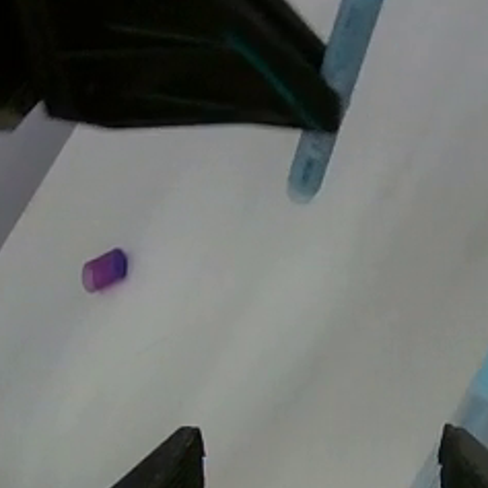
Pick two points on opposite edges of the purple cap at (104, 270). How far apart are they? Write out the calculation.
Physical size ≈ 3.7 cm
Opposite edges: (83, 281), (128, 259)
Size in pixels = √((128 - 83)² + (281 - 259)²) = 50 px
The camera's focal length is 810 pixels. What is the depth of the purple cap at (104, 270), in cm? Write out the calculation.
Distance from the camera = focal length × physical size / size in pixels = 810 × 3.7 / 50 = 59.9 cm
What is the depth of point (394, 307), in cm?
42.9
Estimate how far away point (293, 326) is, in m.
0.466
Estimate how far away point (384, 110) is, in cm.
49.5
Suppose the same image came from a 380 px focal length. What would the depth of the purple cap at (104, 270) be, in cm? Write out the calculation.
Distance from the camera = focal length × physical size / size in pixels = 380 × 3.7 / 50 = 28.1 cm
